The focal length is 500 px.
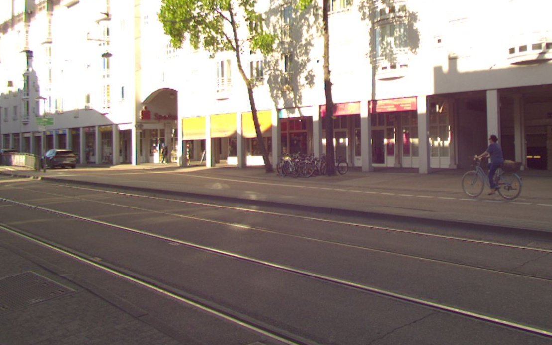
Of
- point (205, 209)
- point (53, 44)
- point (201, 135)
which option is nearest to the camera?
point (205, 209)

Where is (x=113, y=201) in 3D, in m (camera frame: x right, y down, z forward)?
(-4.74, 0.79, 15.36)

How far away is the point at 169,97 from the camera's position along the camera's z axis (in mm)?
43242

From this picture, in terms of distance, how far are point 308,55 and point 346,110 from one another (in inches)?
157

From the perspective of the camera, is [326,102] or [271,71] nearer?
[326,102]

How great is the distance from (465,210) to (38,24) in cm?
5561

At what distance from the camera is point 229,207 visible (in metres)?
12.6

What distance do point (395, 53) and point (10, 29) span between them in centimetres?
5376

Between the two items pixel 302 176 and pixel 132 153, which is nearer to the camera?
pixel 302 176

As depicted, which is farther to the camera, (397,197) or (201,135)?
(201,135)

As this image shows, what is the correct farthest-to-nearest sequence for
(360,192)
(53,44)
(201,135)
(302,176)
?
(53,44) → (201,135) → (302,176) → (360,192)

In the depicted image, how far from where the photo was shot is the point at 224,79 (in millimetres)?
31844

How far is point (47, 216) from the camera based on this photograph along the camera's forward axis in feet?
40.3

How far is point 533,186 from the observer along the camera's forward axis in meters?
14.8

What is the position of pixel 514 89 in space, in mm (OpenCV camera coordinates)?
(10514, -3509, 20733)

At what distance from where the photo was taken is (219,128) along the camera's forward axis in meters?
33.0

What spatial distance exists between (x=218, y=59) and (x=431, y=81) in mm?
15505

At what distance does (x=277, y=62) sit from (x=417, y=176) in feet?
39.0

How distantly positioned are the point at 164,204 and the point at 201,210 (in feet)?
7.16

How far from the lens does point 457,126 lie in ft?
77.9

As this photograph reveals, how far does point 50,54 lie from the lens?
53.5m

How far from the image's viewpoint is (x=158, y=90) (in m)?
39.5

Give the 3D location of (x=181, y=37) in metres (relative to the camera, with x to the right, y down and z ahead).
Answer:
(-4.42, -6.16, 23.39)
